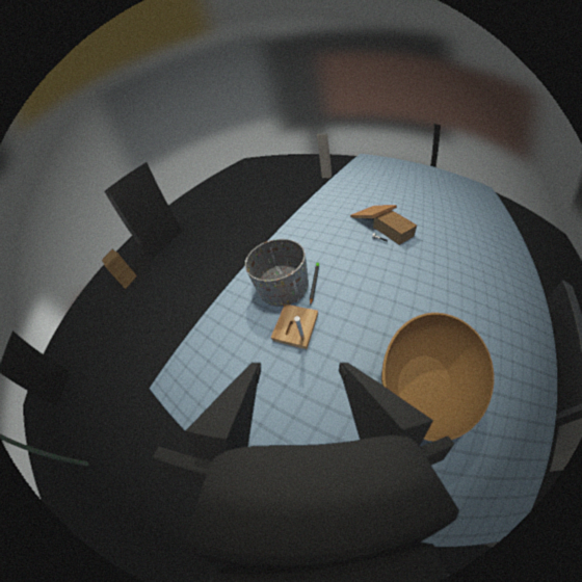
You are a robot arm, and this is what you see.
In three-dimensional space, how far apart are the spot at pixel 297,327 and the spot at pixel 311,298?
9 cm.
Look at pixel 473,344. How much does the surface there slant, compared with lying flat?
73°.
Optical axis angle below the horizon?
50°.
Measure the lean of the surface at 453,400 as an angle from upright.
43°.
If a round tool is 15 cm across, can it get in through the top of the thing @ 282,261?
No.
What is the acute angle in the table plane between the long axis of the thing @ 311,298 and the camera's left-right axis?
78°.
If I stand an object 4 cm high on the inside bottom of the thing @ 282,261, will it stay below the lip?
Yes.
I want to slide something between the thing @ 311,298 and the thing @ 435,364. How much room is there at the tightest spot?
16 cm.
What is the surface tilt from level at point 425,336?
56°.
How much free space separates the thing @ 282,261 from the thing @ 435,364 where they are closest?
17 cm.
